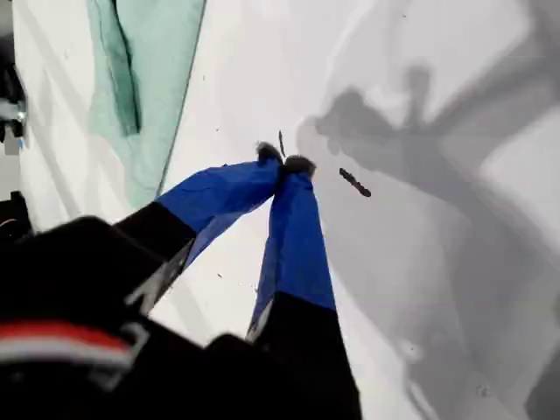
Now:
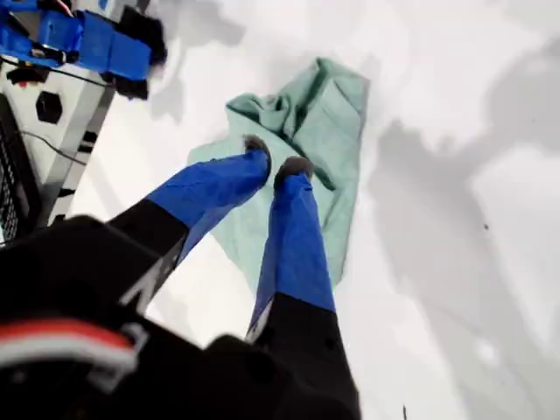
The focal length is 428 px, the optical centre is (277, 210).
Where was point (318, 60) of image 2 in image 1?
out of view
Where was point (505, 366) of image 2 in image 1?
[393, 25]
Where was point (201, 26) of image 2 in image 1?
out of view
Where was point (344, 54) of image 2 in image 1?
out of view
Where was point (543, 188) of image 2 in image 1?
out of view
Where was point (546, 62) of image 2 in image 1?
out of view
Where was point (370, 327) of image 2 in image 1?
[227, 55]
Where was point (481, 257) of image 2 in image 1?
out of view
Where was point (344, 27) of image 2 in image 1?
out of view
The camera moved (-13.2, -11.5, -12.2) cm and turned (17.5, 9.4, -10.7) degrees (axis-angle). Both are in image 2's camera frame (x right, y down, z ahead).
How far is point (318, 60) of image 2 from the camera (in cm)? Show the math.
Match in image 1: out of view, so can't triangulate
Depth by eye: about 39.3 cm
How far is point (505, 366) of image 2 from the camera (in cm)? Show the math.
Match in image 1: (393, 25)
Lens distortion: small
Corrected for the turn = (393, 25) rotated by (-17.5, -9.4, 10.7) degrees = (332, 184)
Shift in y = 184 - 366 = -182 px
Pixels from centre = 184 - 210 = -26 px
Depth = (focal length * move down - pixels from centre * move ahead) / shift = (428 * (-11.5) - (-26) * (-12.2)) / (-182) = (-4922 - 317.2) / (-182) = -5239.2 / (-182) = 28.8 cm
